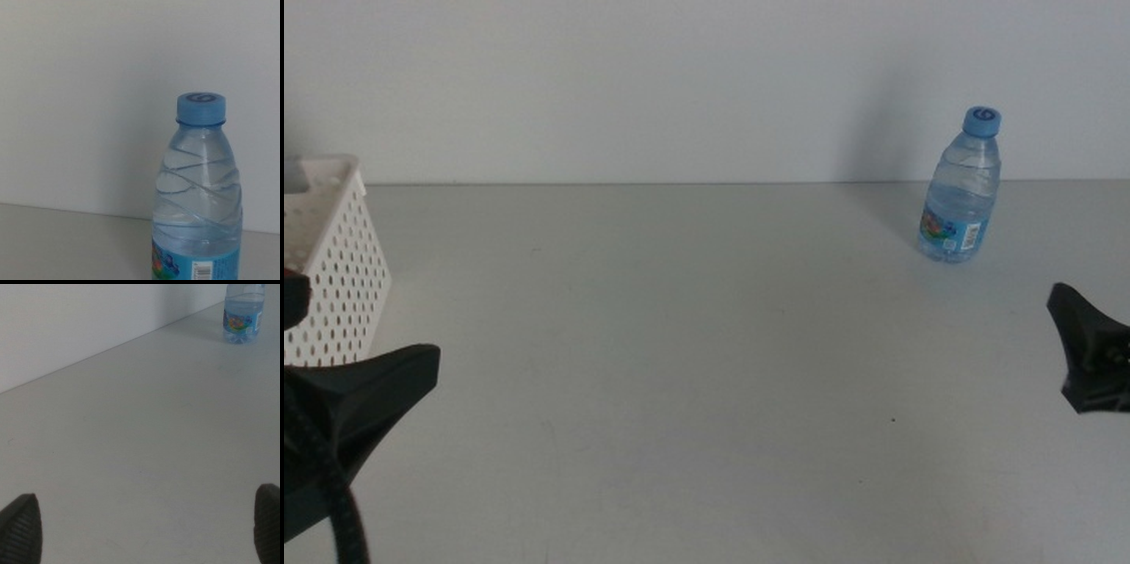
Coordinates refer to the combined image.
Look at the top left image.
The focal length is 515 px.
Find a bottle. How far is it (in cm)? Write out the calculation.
Pixel: (198, 210)
Edges: (154, 203), (242, 210)
Size in pixels = sqrt((242 - 154)^2 + (210 - 203)^2) = 88 px
True size: about 6.2 cm
Depth = focal length * true size / size in pixels = 515 * 6.2 / 88 = 36.3 cm
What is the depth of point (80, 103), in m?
0.491
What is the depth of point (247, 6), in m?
0.420
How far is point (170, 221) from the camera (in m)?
0.362
